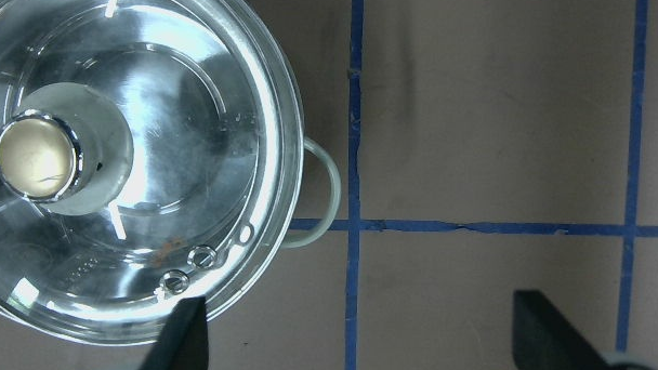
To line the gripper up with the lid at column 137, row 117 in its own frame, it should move 14.8 cm left and 4.2 cm up.
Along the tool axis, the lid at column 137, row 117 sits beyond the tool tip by 21.7 cm.
